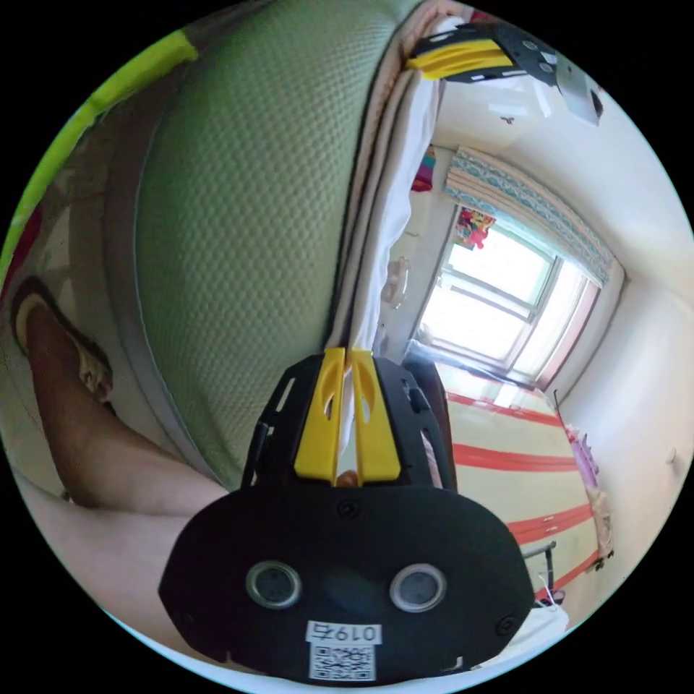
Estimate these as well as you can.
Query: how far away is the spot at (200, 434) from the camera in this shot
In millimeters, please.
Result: Approximately 241 millimeters.
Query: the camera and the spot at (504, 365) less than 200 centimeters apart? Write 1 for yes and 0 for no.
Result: 0
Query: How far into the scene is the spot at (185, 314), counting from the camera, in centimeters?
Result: Approximately 13.7 centimeters.
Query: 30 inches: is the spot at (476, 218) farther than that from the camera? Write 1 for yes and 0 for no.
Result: 1
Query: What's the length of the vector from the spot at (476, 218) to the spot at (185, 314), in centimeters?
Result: Somewhere around 277.1 centimeters.
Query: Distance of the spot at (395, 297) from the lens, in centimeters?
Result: Roughly 125.7 centimeters.
